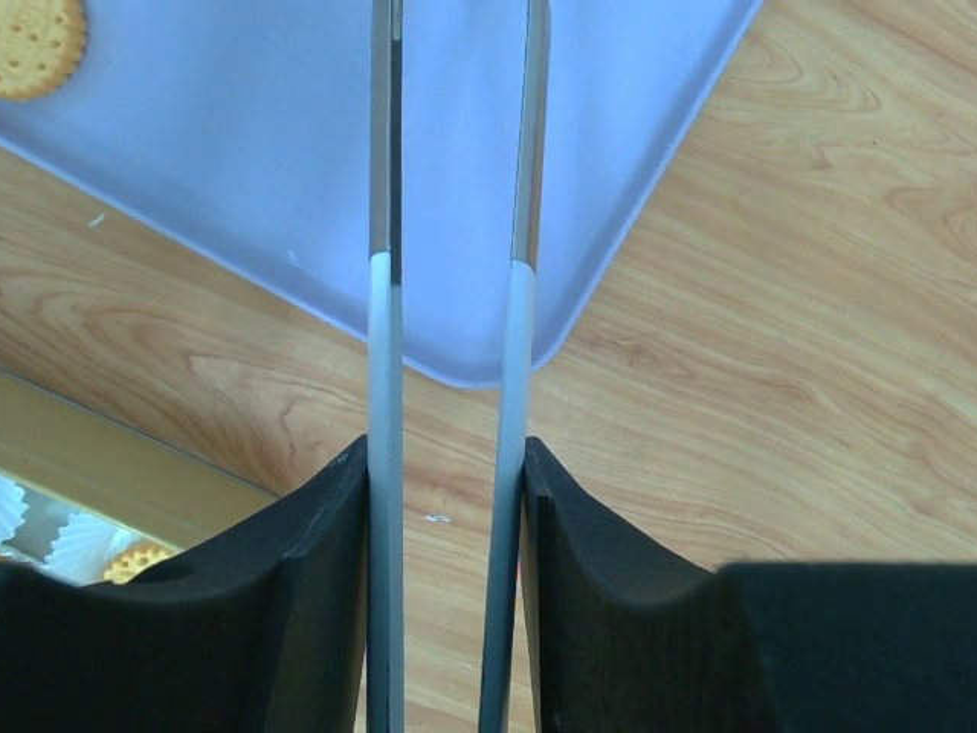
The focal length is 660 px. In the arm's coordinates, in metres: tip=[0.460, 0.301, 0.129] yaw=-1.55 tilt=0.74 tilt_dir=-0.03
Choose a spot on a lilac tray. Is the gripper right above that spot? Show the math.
Lilac tray: pixel (200, 125)
Where the gripper would land: (449, 387)
Offset right in the picture ≈ -0.085 m
Offset up in the picture ≈ 0.090 m
Picture right, in the arm's axes = (cos(yaw), sin(yaw)) = (cos(-1.55), sin(-1.55)) = (0.021, -1.000)
Picture up, in the arm's axes = (-sin(yaw), cos(yaw)) = (1.000, 0.021)
Move = offset right * picture right + offset up * picture up = -0.085 * (0.021, -1.000) + 0.090 * (1.000, 0.021) = (0.088, 0.087) m
New position = tip + move = (0.460, 0.301) + (0.088, 0.087) = (0.548, 0.388) m
Length of the move = sqrt(0.088^2 + 0.087^2) = 0.124 m
Lined up (within 0.02 m)? 0.124 >= 0.02, so no
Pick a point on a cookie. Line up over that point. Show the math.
Cookie: pixel (8, 45)
Where the gripper would land: (449, 387)
Offset right in the picture ≈ -0.142 m
Offset up in the picture ≈ 0.112 m
Picture right, in the arm's axes = (cos(yaw), sin(yaw)) = (cos(-1.55), sin(-1.55)) = (0.021, -1.000)
Picture up, in the arm's axes = (-sin(yaw), cos(yaw)) = (1.000, 0.021)
Move = offset right * picture right + offset up * picture up = -0.142 * (0.021, -1.000) + 0.112 * (1.000, 0.021) = (0.109, 0.144) m
New position = tip + move = (0.460, 0.301) + (0.109, 0.144) = (0.569, 0.445) m
Length of the move = sqrt(0.109^2 + 0.144^2) = 0.181 m
Lined up already (within 0.02 m)? 0.181 >= 0.02, so no
